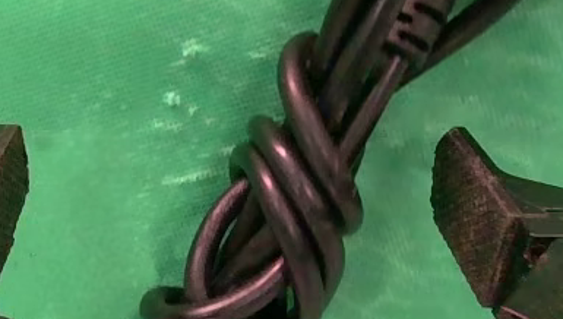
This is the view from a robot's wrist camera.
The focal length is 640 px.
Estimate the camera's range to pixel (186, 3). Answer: 17.1 cm
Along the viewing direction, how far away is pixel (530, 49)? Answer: 18.3 cm
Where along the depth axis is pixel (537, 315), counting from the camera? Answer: 9.6 cm
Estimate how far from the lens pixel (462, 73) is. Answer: 18.4 cm
